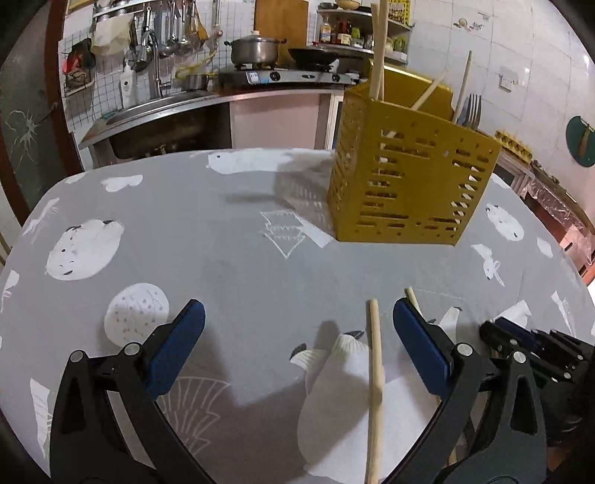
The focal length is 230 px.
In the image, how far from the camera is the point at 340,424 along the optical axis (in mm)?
102

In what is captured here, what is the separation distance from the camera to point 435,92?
0.590 feet

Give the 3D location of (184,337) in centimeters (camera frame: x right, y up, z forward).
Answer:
(-4.9, -4.4, 8.5)

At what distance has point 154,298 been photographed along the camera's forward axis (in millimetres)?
151

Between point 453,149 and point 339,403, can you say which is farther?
point 453,149

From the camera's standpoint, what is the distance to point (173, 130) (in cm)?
77.2

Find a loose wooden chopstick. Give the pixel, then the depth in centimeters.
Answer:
(376, 387), 12.0 centimeters

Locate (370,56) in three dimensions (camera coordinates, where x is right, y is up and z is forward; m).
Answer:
(0.597, 1.480, 1.388)

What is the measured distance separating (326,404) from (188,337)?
9.1 cm

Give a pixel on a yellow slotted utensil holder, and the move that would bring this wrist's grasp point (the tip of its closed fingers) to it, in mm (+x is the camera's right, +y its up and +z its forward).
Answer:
[405, 175], offset (89, 85, 39)

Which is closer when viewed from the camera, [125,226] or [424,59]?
[125,226]

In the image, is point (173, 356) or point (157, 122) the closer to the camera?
point (173, 356)

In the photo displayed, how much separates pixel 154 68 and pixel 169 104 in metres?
0.484

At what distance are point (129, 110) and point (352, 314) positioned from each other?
1.239 metres

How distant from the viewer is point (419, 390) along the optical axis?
115mm

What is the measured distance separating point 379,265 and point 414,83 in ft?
0.624

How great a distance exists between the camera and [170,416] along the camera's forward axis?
0.093 meters

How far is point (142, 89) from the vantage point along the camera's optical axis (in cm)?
85.9

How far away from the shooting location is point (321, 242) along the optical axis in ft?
0.690
